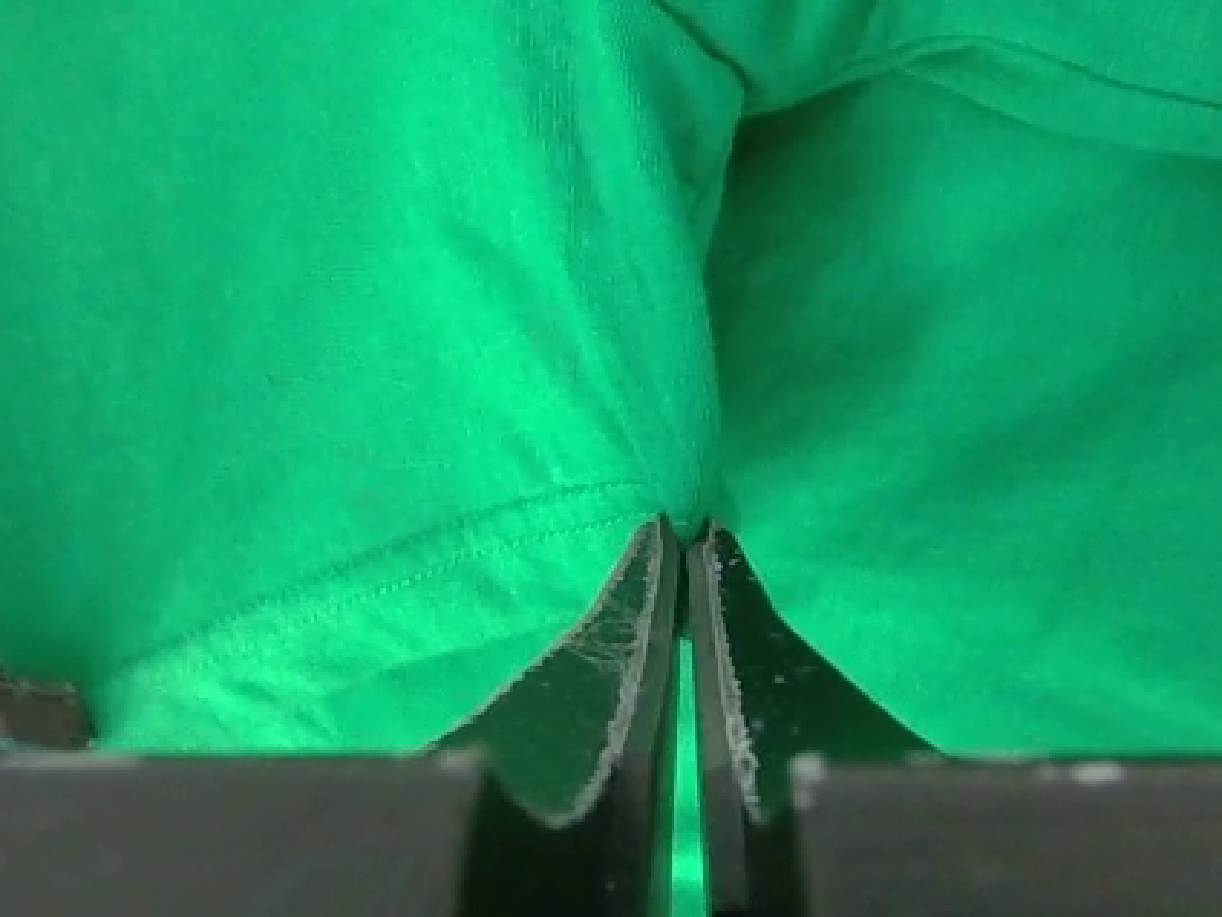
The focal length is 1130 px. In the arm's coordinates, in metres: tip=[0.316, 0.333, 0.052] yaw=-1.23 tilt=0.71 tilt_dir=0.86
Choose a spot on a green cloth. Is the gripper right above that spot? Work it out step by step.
Green cloth: at (1013, 154)
Spot straight below the gripper: (775, 468)
Gap right in the picture: about 0.035 m
Gap up in the picture: about 0.050 m
Picture right, in the arm's axes = (cos(yaw), sin(yaw)) = (cos(-1.23), sin(-1.23)) = (0.334, -0.942)
Picture up, in the arm's axes = (-sin(yaw), cos(yaw)) = (0.942, 0.334)
Move = gap right * picture right + gap up * picture up = 0.035 * (0.334, -0.942) + 0.050 * (0.942, 0.334) = (0.059, -0.016) m
New position = tip + move = (0.316, 0.333) + (0.059, -0.016) = (0.375, 0.317) m
Length of the move = sqrt(0.059^2 + (-0.016)^2) = 0.061 m
Lined up (within 0.02 m)? 0.061 >= 0.02, so no
